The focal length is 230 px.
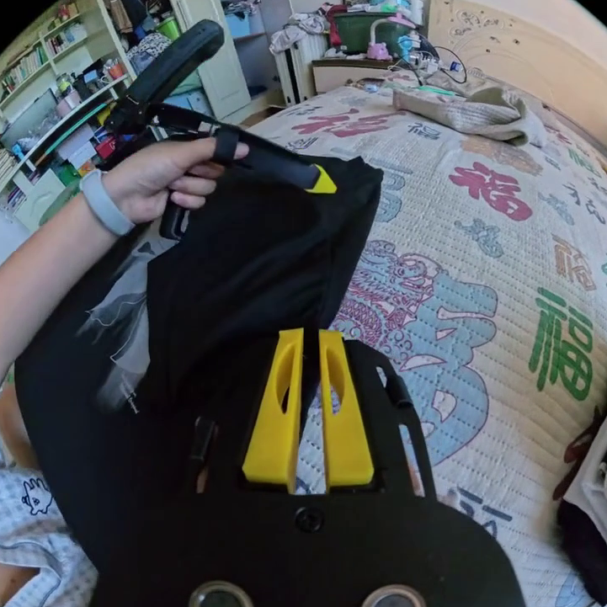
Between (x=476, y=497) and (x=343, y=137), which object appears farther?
(x=343, y=137)

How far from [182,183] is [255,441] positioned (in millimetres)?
220

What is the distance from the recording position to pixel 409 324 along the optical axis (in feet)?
0.566

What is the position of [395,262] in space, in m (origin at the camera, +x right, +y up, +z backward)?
(0.083, 0.040, -0.207)

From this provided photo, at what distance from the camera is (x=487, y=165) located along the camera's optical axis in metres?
0.286

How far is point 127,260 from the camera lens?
0.305m

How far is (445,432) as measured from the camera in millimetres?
128

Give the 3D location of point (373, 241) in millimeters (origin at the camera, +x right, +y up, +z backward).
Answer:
(68, 63, -224)

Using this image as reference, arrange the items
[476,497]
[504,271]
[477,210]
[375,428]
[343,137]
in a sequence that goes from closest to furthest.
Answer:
[375,428]
[476,497]
[504,271]
[477,210]
[343,137]

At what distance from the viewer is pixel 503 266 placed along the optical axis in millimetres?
186

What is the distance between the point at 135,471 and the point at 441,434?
26.9 centimetres

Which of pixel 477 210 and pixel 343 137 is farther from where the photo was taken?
pixel 343 137

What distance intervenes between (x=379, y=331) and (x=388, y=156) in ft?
0.951

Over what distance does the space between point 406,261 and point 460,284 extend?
54mm

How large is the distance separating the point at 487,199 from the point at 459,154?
131 mm

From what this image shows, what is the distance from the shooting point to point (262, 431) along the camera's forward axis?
0.214 ft

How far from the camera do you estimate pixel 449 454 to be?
120 millimetres

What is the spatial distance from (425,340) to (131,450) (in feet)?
0.931

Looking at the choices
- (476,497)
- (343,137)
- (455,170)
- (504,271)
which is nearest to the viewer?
(476,497)

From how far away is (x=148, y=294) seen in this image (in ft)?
0.780

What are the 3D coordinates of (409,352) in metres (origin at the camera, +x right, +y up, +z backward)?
(0.079, -0.035, -0.161)

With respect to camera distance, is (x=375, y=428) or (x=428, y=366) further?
(x=428, y=366)

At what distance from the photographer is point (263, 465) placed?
2.17 inches
